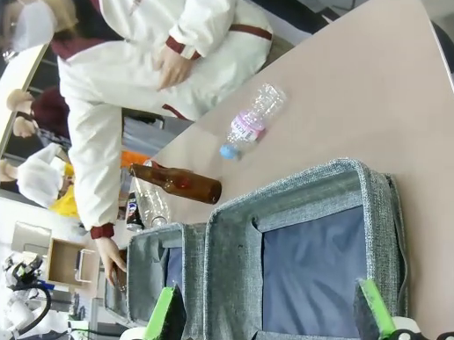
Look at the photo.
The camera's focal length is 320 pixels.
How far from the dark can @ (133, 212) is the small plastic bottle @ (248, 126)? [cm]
62.2 cm
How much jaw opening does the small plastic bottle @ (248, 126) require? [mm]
56 mm
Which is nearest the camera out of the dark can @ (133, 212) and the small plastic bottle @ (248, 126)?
The small plastic bottle
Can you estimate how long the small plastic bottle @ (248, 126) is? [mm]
170 mm
